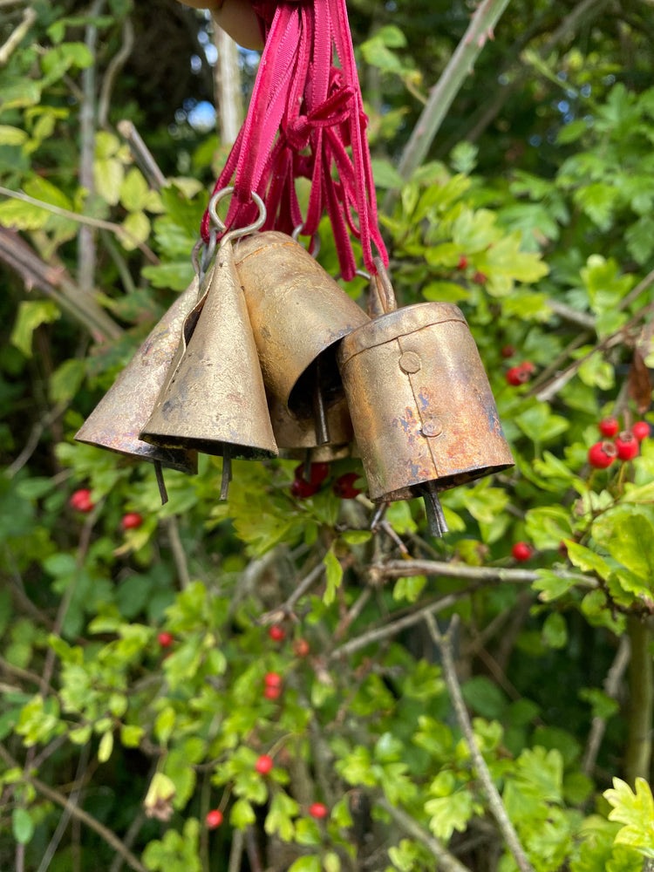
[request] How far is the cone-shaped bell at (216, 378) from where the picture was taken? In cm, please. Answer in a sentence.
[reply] The camera's distance to the cone-shaped bell at (216, 378) comes out to 26 cm.
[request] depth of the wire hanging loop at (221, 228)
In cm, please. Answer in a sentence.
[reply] The depth of the wire hanging loop at (221, 228) is 28 cm.
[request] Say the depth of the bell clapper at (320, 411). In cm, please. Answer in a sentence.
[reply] By my estimate, the bell clapper at (320, 411) is 29 cm from the camera.
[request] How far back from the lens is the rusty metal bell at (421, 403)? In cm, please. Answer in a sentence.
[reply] From the viewpoint of this photo, the rusty metal bell at (421, 403) is 26 cm away.
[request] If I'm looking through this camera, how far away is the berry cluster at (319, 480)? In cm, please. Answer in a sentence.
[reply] The camera's distance to the berry cluster at (319, 480) comes out to 33 cm.
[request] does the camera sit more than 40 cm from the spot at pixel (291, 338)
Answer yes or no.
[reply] no
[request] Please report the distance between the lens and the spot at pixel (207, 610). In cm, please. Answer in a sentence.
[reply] From the viewpoint of this photo, the spot at pixel (207, 610) is 48 cm away.
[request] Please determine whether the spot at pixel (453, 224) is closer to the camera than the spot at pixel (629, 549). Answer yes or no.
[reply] no
